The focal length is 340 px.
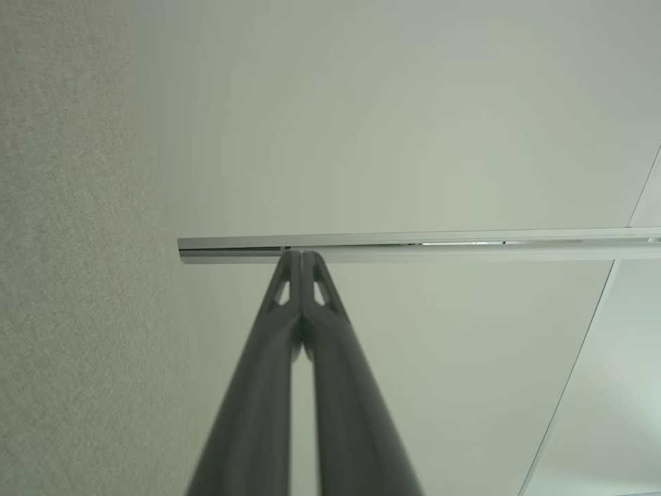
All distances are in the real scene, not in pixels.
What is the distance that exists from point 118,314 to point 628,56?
91.3cm

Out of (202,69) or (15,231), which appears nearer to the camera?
(15,231)

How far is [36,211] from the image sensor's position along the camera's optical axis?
18.0cm

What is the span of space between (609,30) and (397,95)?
39.9 cm

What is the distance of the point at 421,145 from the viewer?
2.193 ft

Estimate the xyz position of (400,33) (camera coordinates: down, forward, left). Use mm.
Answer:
(-375, 578, -122)

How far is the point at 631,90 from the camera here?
65.4 cm

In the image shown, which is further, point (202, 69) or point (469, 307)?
point (469, 307)

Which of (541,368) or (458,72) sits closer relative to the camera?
(458,72)

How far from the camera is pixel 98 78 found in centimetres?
24.6

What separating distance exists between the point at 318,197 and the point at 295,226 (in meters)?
0.08

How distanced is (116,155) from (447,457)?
1.26 metres

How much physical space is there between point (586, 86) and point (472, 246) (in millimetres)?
374

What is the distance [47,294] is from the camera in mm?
187

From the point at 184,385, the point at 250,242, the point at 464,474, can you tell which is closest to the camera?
the point at 184,385

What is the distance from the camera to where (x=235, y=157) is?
25.58 inches

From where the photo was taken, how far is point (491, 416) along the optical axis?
103.8cm

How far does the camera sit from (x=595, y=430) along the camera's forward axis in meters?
1.10

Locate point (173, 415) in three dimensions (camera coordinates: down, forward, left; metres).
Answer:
(0.181, 0.355, 0.169)

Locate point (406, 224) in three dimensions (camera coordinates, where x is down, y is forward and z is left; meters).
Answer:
(-0.051, 0.744, -0.164)

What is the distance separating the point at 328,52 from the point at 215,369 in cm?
79.6

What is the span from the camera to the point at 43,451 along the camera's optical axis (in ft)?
0.59

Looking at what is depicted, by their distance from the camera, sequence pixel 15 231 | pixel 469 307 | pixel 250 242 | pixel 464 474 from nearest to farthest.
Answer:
pixel 15 231, pixel 250 242, pixel 469 307, pixel 464 474
